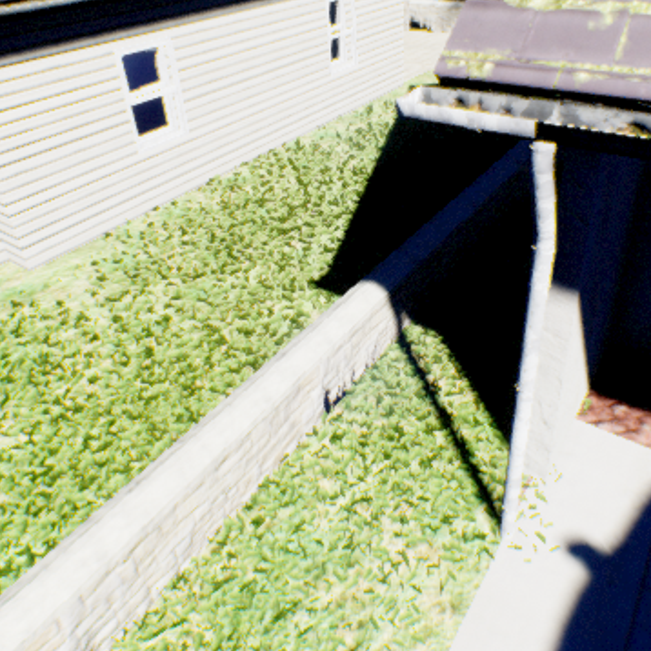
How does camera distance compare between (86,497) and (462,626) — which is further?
(86,497)

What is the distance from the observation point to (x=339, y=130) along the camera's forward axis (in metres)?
11.9

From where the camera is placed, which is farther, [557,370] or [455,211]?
[455,211]

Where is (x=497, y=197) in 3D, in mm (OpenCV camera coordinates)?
(2376, -1798, 7737)

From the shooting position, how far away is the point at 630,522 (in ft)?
15.2

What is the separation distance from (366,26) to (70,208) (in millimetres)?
7833

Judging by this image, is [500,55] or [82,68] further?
[82,68]

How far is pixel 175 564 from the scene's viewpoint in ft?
15.1

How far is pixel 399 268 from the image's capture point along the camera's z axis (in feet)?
20.1

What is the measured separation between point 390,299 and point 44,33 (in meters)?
5.57

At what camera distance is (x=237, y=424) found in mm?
4663

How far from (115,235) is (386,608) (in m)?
6.66

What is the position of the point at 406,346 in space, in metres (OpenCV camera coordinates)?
(0.88, 0.17, 6.31)

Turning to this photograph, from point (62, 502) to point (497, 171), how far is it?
6.33 meters

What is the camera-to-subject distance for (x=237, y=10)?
9.24 meters

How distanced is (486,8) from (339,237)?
18.7ft

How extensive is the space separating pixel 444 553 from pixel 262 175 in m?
7.37

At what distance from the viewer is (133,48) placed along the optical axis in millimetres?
8054

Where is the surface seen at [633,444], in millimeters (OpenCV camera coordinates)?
(2678, 984, 5172)

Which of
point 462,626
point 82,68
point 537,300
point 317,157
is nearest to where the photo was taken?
point 537,300

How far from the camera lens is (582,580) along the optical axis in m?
4.36

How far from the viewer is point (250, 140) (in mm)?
10621

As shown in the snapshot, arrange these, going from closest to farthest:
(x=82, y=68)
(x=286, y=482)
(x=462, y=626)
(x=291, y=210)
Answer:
(x=462, y=626)
(x=286, y=482)
(x=82, y=68)
(x=291, y=210)
